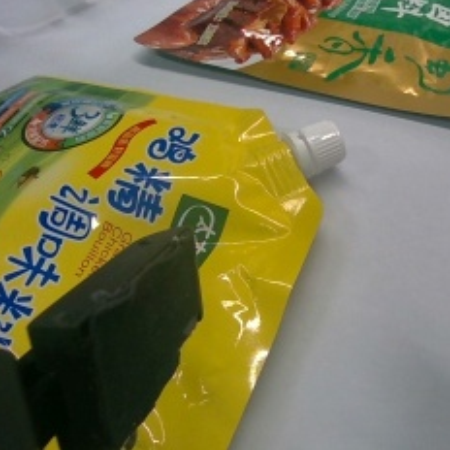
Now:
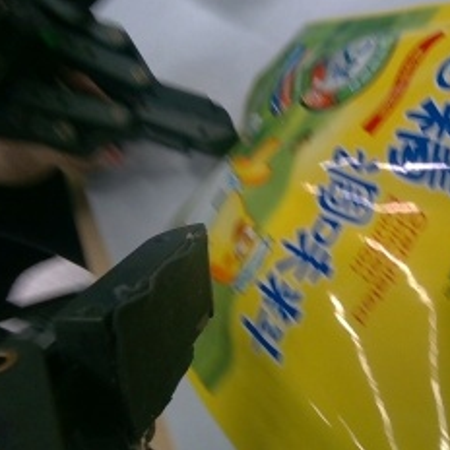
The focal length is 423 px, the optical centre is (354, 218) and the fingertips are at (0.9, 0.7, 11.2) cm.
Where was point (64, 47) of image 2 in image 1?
out of view
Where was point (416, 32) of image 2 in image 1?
[135, 111]
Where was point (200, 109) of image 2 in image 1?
out of view
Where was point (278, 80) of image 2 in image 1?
out of view
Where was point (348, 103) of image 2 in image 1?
[72, 150]
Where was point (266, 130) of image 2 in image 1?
out of view
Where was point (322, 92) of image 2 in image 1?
[49, 137]
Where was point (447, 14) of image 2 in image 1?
[160, 104]
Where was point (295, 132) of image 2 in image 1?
[19, 167]
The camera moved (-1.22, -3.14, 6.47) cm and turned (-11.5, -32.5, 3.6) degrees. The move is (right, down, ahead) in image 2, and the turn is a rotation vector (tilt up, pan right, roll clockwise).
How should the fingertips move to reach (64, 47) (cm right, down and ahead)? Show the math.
In image 1: out of view, so can't triangulate
Depth ≈ 18.1 cm
Right of the camera = (x - centre x) · depth / focal length = (64 - 354) · 18.1 / 423 = -12.4 cm
Down from the camera = (y - centre y) · depth / focal length = (47 - 218) · 18.1 / 423 = -7.3 cm
From the fingertips = (right, down, depth) - fingertips = (-12.4, -7.3, 18.1) - (0.9, 0.7, 11.2) = (-13.3, -8.0, 6.9) cm
Would the fingertips close on that exact spot? no
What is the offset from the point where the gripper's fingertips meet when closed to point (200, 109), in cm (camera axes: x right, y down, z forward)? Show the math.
In image 1: out of view, so can't triangulate
Depth ≈ 18.2 cm
Right of the camera = (x - centre x) · depth / focal length = (200 - 354) · 18.2 / 423 = -6.6 cm
Down from the camera = (y - centre y) · depth / focal length = (109 - 218) · 18.2 / 423 = -4.7 cm
From the fingertips = (right, down, depth) - fingertips = (-6.6, -4.7, 18.2) - (0.9, 0.7, 11.2) = (-7.5, -5.4, 7.0) cm
Would the fingertips close on that exact spot? no
